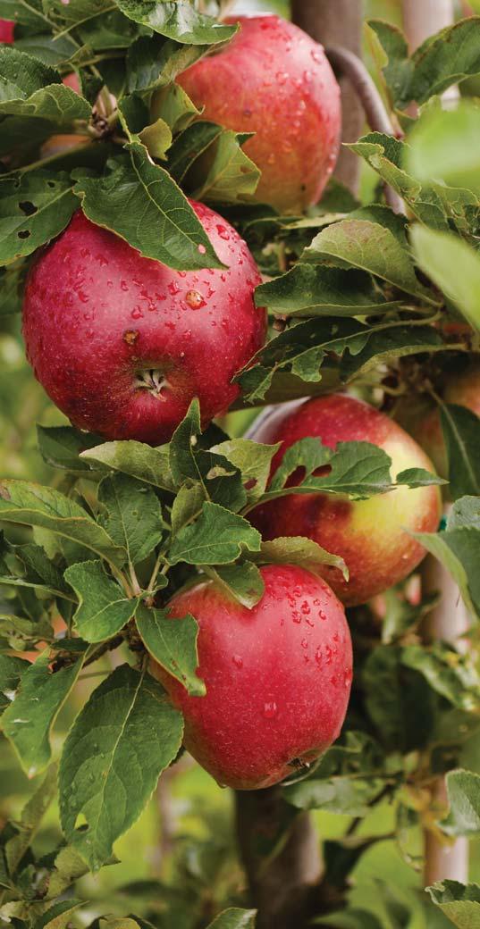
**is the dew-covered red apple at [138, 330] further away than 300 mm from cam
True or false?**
true

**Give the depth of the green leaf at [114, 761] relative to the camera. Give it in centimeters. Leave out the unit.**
43.7

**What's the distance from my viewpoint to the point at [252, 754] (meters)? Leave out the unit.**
0.468

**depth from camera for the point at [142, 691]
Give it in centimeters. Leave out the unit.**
46.2

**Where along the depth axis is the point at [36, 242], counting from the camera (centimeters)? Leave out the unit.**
47.1

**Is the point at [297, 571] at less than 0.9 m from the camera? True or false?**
true

